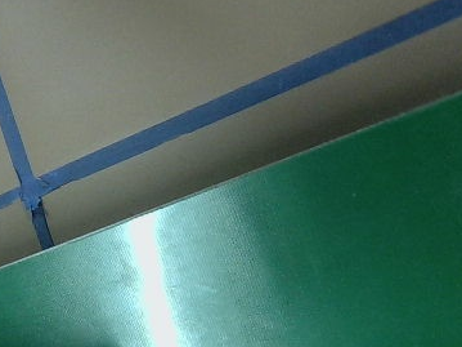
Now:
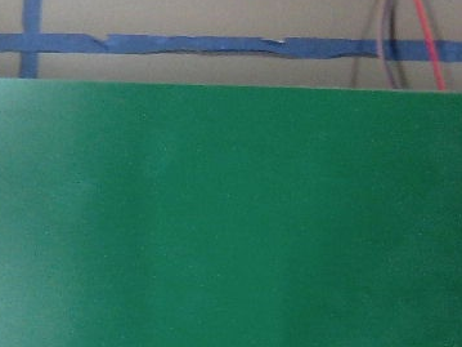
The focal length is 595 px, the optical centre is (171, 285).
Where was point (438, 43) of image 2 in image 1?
out of view
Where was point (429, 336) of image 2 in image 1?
out of view
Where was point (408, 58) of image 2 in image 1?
out of view
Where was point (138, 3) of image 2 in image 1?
out of view
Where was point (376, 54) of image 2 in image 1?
out of view
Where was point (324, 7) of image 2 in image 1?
out of view
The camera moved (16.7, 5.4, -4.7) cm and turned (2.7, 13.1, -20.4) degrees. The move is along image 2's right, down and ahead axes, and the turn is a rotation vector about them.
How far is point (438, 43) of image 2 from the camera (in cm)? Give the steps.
Same point in image 1: out of view, so can't triangulate
Depth by eye: about 28.0 cm
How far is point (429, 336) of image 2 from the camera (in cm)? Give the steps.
Same point in image 1: out of view, so can't triangulate
Depth by eye: about 22.5 cm
